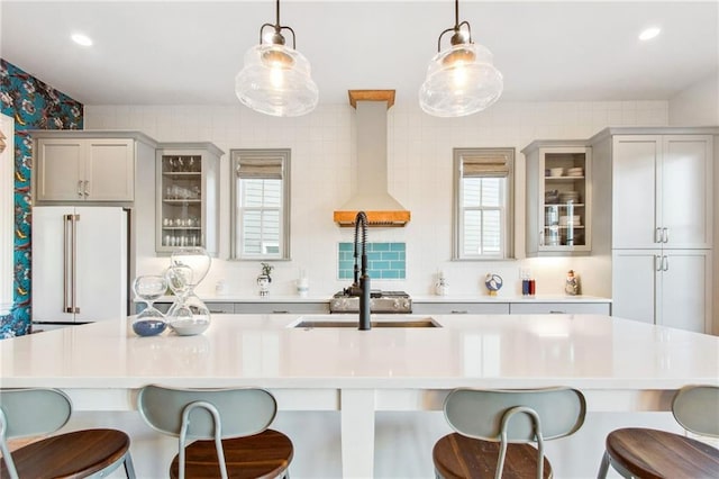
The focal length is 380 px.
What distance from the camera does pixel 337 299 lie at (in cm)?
346

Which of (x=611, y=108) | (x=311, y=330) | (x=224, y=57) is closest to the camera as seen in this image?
(x=311, y=330)

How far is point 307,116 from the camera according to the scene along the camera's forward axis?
4.02 meters

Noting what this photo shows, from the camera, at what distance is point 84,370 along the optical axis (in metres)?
1.15

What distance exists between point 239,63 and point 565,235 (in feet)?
11.2

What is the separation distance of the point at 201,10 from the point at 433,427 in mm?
2798

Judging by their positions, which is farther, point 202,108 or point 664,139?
point 202,108

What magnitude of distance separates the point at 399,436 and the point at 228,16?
8.93ft

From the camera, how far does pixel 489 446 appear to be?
1295 millimetres

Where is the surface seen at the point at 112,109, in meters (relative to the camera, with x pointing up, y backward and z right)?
(1.40, -4.08, -2.66)

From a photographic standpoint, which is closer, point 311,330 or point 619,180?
point 311,330

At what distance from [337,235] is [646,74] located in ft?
10.5

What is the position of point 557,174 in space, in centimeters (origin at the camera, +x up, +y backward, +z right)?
(64, -375, 197)

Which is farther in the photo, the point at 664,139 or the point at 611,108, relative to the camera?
the point at 611,108

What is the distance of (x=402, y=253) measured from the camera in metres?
4.02

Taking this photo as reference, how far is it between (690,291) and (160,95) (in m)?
5.25

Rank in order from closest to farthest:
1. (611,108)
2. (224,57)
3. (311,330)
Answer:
(311,330)
(224,57)
(611,108)

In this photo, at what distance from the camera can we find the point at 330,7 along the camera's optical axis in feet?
8.01

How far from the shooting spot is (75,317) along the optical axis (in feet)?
10.7

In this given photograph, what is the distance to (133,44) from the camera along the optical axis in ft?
9.50

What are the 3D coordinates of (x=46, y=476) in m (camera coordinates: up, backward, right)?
(-0.69, -1.10, -0.91)

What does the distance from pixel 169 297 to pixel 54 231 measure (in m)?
1.08

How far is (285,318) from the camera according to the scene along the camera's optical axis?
6.86 feet
